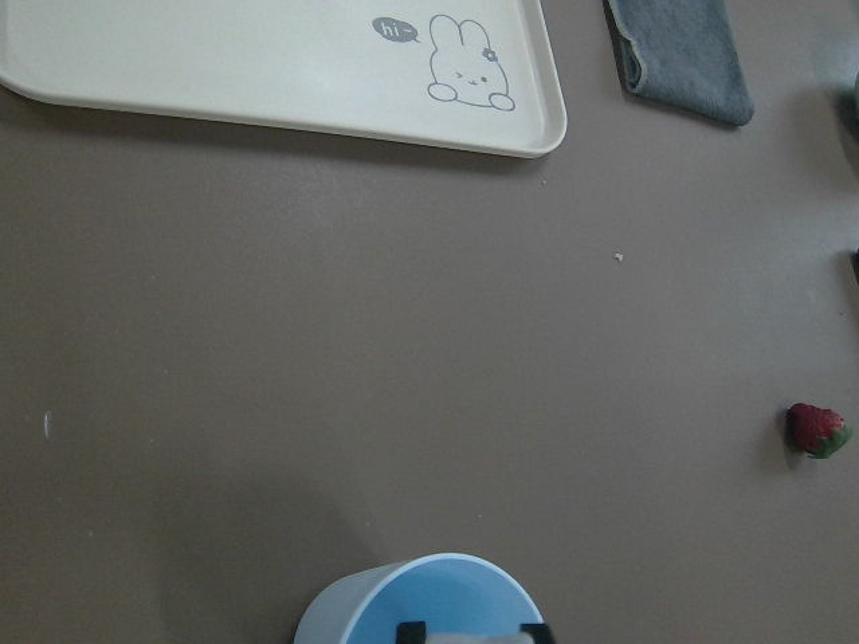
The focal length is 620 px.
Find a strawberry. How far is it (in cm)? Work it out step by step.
Position in the image: (816, 431)
Endpoints: (810, 456), (822, 407)
Size in pixels = √((822 - 810)² + (456 - 407)²) = 50 px
Real size ≈ 3.2 cm
Distance from the camera = focal length · real size / size in pixels = 620 · 3.2 / 50 = 39.7 cm
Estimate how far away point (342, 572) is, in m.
0.264
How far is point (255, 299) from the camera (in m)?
0.281
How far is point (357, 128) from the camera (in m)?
0.321
